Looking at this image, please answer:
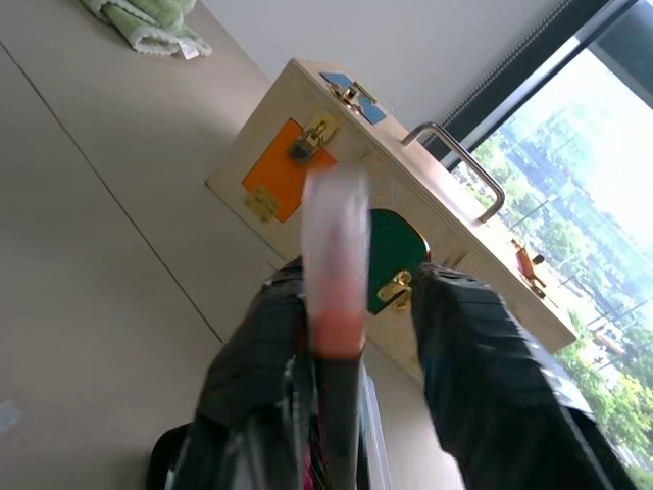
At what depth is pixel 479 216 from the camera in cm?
32.8

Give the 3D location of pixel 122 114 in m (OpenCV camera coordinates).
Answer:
(-0.164, -0.108, 0.326)

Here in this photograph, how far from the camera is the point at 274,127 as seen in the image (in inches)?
11.66

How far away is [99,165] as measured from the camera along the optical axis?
0.271 m

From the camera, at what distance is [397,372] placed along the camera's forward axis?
0.331m

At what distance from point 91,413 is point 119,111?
0.248 m

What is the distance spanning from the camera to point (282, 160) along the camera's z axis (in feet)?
0.986

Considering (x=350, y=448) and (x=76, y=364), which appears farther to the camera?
(x=76, y=364)

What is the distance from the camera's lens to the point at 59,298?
0.641 ft

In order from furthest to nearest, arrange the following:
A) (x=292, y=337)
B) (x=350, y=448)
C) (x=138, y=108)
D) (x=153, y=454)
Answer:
1. (x=138, y=108)
2. (x=153, y=454)
3. (x=350, y=448)
4. (x=292, y=337)

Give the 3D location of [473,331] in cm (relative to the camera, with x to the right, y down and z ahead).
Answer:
(2.5, 1.4, 6.4)

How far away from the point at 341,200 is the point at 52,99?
30.9 centimetres

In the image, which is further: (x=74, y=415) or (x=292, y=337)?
(x=74, y=415)

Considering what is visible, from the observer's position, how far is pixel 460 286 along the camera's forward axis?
7.6 centimetres

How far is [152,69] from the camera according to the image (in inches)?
16.22

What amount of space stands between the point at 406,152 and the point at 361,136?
48mm

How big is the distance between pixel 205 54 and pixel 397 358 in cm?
40.7

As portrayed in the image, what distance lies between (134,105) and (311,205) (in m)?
0.347

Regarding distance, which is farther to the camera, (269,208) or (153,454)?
(269,208)

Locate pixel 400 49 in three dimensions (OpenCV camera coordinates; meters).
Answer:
(0.129, -0.321, 0.649)

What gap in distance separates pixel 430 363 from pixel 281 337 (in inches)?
1.22

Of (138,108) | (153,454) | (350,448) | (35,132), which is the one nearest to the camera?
(350,448)

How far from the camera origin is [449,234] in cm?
28.4
